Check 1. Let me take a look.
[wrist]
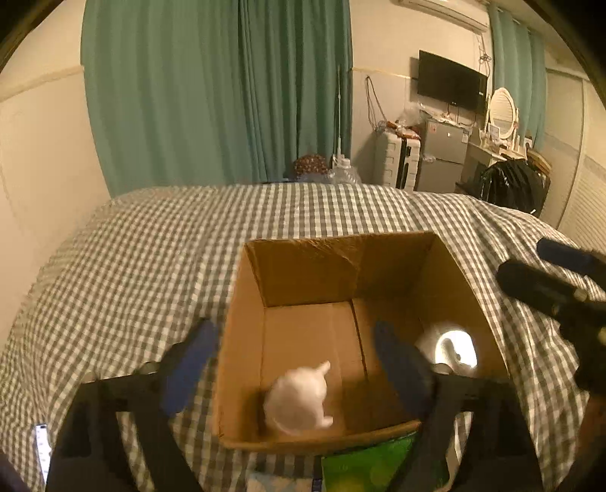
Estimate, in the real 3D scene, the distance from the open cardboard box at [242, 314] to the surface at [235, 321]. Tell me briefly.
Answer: Straight line: 0.024 meters.
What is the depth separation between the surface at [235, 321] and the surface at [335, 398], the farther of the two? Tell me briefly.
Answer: It's 0.031 meters deeper.
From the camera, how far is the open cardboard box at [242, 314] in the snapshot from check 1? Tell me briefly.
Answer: It's about 0.200 meters away.
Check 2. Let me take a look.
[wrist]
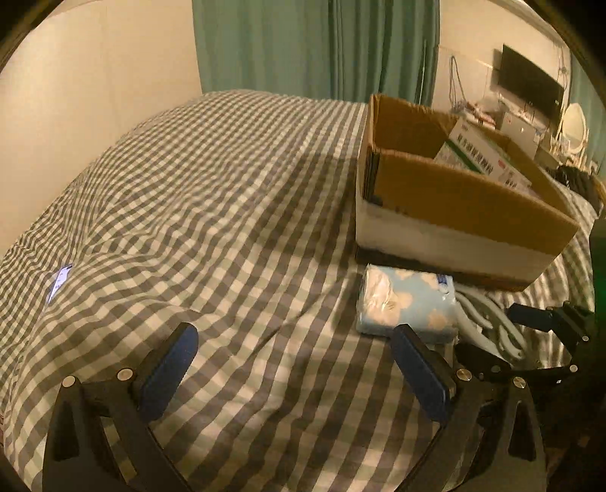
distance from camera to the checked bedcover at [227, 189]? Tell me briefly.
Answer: It's roughly 0.267 meters from the lens.
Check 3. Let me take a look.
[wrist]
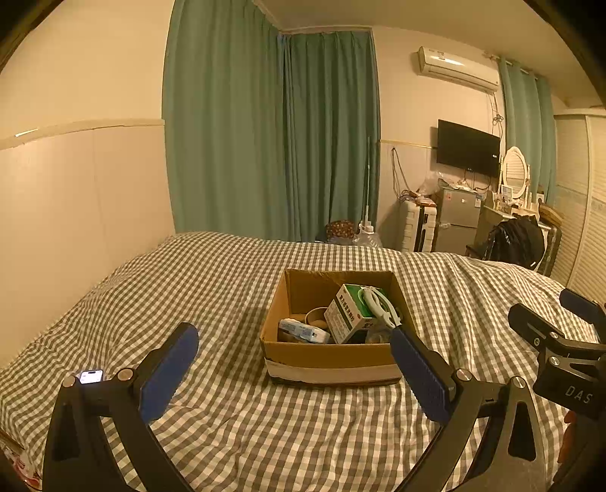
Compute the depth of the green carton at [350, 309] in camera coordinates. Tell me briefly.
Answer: It's about 0.347 meters away.
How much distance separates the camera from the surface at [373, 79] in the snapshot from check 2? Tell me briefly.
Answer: Roughly 1.541 meters from the viewpoint.
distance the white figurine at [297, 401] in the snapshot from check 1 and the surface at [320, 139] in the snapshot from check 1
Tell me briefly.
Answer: Best guess: 2.197 meters.
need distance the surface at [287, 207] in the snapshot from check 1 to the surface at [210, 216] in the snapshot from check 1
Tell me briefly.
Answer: Around 0.160 meters, point to point.
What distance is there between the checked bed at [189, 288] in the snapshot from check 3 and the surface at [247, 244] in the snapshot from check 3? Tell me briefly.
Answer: Looks like 0.283 meters.
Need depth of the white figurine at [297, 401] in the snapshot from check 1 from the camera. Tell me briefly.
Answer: It's about 0.152 meters away.
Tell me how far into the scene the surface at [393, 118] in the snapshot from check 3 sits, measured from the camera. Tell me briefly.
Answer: The surface at [393, 118] in the snapshot from check 3 sits about 1.776 meters away.
